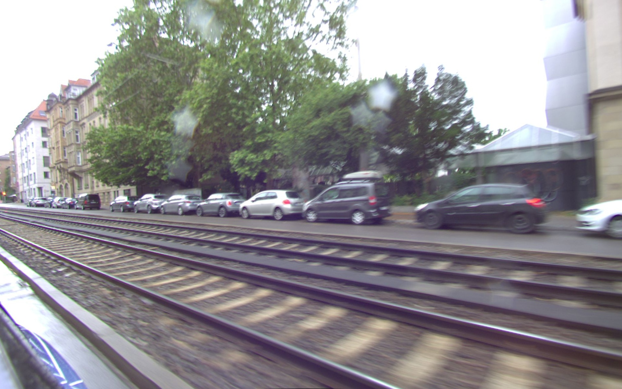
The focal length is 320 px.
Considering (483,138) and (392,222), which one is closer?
(392,222)

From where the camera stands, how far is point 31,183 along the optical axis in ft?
260

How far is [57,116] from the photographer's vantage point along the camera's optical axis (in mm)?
58083

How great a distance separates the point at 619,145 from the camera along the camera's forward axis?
443 inches

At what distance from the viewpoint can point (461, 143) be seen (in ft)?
51.4

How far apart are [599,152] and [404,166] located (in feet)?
25.0

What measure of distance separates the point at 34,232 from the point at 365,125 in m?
16.2

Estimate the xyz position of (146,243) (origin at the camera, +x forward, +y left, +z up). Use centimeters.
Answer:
(915, 451, -137)

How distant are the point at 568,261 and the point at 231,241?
801cm

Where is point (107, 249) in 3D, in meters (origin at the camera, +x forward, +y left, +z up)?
(9.06, 5.57, -1.52)

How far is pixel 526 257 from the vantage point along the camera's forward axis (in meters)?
5.99

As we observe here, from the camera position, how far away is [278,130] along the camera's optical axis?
24.3 m

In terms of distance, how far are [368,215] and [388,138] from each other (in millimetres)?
4995

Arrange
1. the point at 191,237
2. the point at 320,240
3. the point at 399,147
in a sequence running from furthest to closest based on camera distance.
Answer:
1. the point at 399,147
2. the point at 191,237
3. the point at 320,240

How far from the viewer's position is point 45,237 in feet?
41.4

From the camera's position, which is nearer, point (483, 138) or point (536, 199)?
point (536, 199)

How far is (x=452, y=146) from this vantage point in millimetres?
14836

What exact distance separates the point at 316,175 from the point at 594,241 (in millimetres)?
22105

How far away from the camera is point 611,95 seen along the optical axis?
1134 cm

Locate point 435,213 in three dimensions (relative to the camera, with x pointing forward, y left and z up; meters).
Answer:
(11.00, -4.41, -0.67)

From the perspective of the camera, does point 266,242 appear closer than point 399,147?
Yes

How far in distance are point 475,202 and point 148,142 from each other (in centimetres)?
2624

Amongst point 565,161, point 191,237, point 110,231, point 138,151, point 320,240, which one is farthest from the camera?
point 138,151
